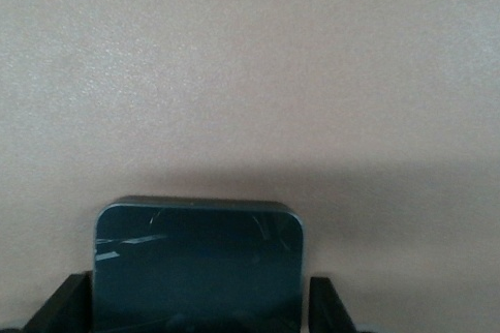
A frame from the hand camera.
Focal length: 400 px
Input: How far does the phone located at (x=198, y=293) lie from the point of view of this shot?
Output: 5.5 in
